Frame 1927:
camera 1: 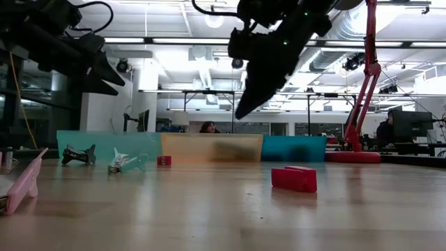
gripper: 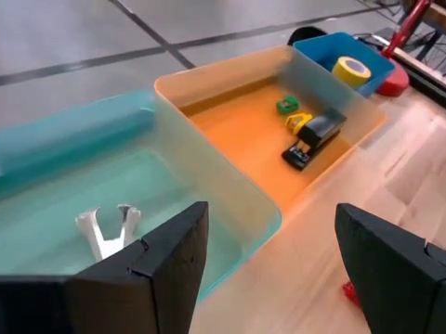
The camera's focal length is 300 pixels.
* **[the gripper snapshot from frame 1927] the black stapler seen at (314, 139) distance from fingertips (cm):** 26.9
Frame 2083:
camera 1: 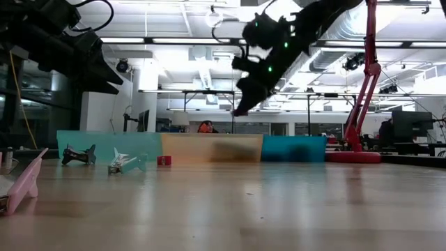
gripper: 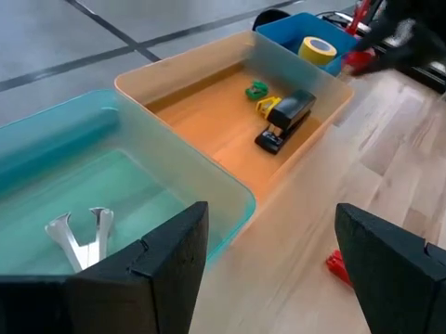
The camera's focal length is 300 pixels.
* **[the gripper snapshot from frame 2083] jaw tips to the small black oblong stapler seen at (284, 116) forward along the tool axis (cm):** 25.9
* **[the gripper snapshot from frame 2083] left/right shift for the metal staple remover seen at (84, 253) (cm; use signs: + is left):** 13.7
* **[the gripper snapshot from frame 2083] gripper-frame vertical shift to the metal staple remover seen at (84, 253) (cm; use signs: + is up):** -8.5
